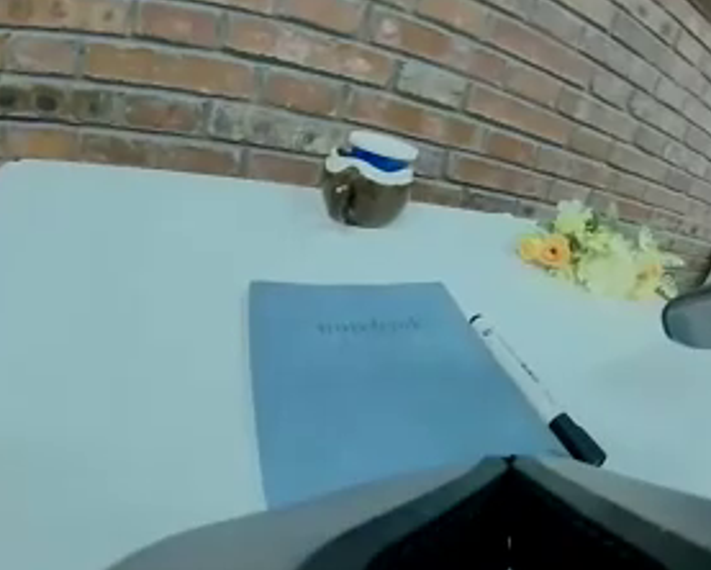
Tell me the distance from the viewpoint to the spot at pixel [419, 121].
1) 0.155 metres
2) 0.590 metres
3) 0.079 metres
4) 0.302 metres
2)
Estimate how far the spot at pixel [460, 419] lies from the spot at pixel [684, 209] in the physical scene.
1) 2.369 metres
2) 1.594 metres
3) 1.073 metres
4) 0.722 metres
3)
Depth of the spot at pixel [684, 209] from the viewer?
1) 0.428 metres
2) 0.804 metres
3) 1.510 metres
2)
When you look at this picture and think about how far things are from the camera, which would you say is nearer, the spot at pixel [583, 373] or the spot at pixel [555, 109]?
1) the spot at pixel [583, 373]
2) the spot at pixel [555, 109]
1)
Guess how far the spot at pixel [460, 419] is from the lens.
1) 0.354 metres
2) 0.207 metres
2)
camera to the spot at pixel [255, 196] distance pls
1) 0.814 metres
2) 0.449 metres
2)
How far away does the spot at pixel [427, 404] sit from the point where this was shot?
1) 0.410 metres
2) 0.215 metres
2)
